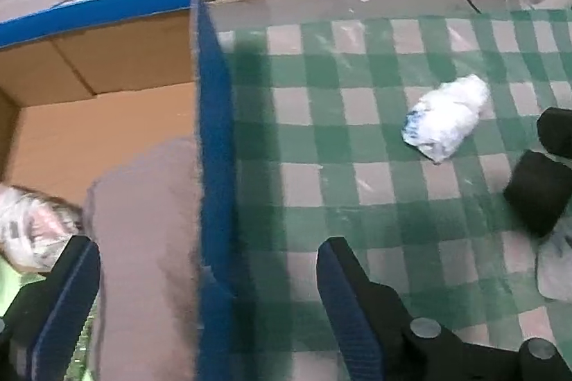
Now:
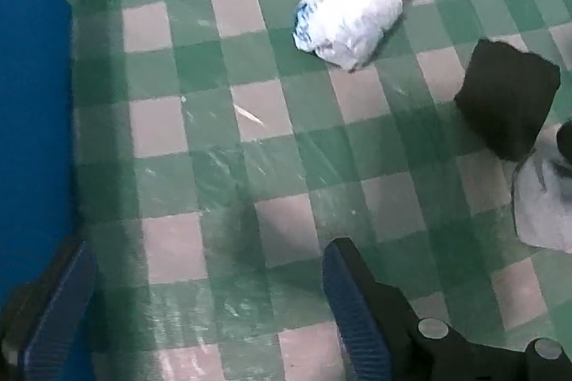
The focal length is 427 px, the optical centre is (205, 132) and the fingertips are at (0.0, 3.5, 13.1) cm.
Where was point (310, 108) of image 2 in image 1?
[407, 186]
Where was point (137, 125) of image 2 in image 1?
[287, 181]
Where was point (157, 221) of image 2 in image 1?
[295, 255]
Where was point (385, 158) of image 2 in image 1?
[454, 227]
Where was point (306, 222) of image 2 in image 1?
[400, 267]
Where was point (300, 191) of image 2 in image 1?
[397, 245]
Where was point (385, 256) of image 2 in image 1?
[450, 296]
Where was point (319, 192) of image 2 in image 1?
[410, 246]
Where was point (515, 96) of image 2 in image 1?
[544, 191]
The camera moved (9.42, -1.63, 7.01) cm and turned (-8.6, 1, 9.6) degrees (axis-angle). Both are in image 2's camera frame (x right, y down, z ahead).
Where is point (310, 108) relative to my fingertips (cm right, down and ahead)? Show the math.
Match in image 1: (407, 186)
Lens distortion: too large to triangulate
Estimated depth: about 23.7 cm
Right of the camera: about 6.0 cm
Down from the camera: about -1.3 cm
From the fingertips = (right, down, depth) - fingertips = (6.0, -1.3, 23.7) - (0.0, 3.5, 13.1) = (6.0, -4.8, 10.6) cm
Between the fingers? no
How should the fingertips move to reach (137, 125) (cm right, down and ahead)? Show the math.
Match in image 1: (287, 181)
Lens distortion: small
Corrected for the turn = (287, 181) rotated by (8.6, -1, -9.6) degrees = (281, 103)
Shift in x = 281 - 137 = 144 px
Pixels from centre = 281 - 205 = 76 px
Depth = (focal length * move right - pixels from centre * move ahead) / shift = (427 * 9.42 - 76 * 7.01) / 144 = (4022.34 - 532.76) / 144 = 3489.58 / 144 = 24.2 cm
Right of the camera = (x - centre x) * depth / focal length = (137 - 205) * 24.2 / 427 = -3.9 cm
Down from the camera = (y - centre y) * depth / focal length = (125 - 132) * 24.2 / 427 = -0.4 cm
From the fingertips = (right, down, depth) - fingertips = (-3.9, -0.4, 24.2) - (0.0, 3.5, 13.1) = (-3.9, -3.9, 11.1) cm
Between the fingers? no
